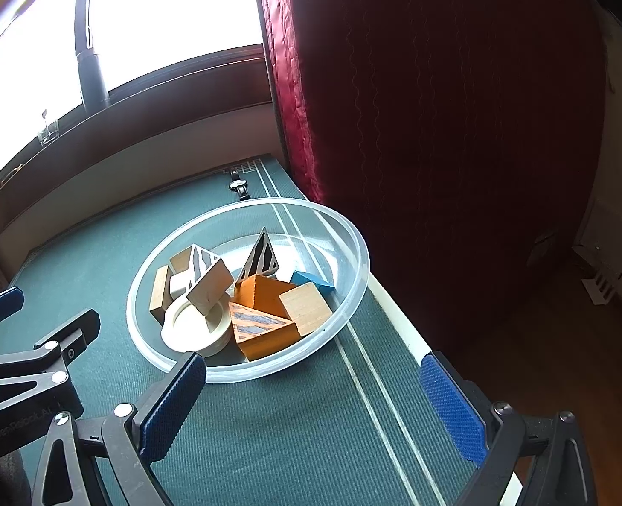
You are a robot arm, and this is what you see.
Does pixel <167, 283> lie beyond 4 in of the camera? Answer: Yes.
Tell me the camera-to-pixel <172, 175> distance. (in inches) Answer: About 21.2 in.
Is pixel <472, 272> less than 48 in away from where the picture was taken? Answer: Yes.
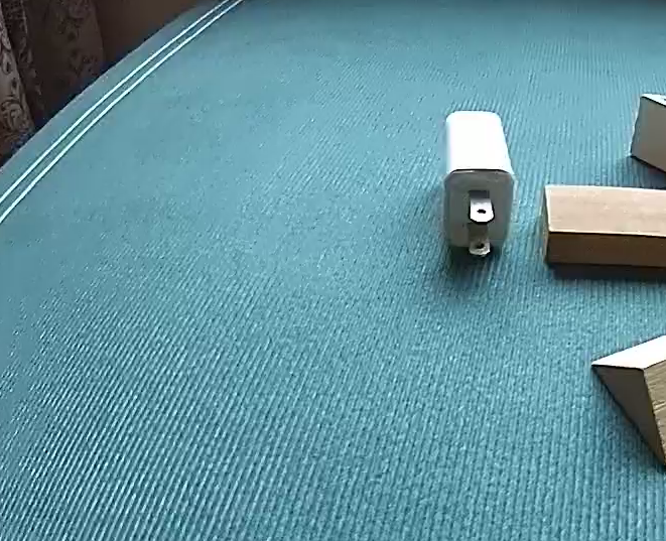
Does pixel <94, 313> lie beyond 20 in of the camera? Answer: No.
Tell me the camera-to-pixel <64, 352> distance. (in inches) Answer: About 7.9 in.
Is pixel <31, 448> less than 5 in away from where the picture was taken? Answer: No.
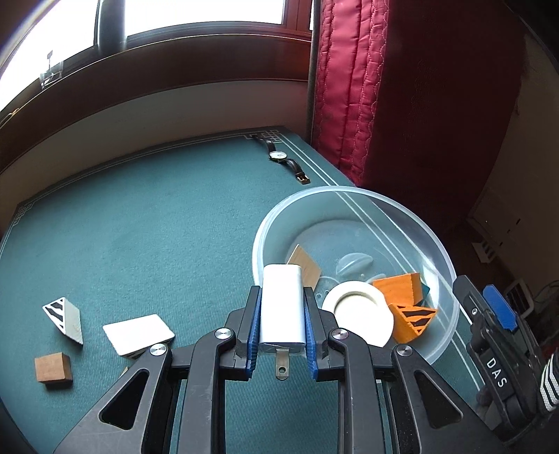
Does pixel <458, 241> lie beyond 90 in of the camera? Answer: No.
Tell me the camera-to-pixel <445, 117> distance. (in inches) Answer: About 11.3 in.
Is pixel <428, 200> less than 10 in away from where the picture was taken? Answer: No.
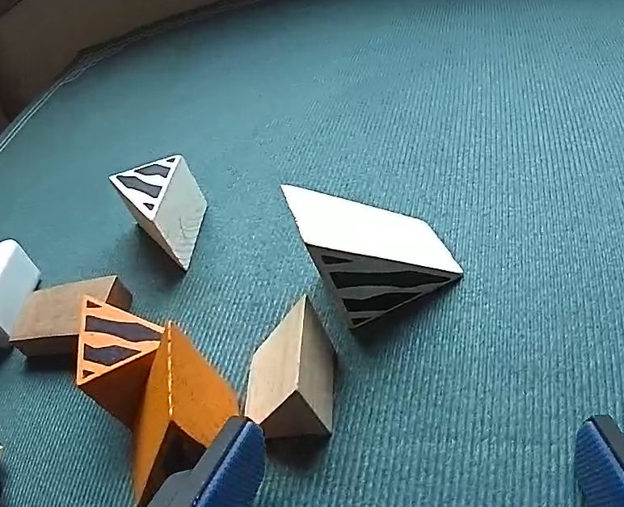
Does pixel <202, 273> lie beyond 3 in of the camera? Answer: Yes.
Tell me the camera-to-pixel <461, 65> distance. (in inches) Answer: About 10.1 in.
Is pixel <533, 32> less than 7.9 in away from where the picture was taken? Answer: No.
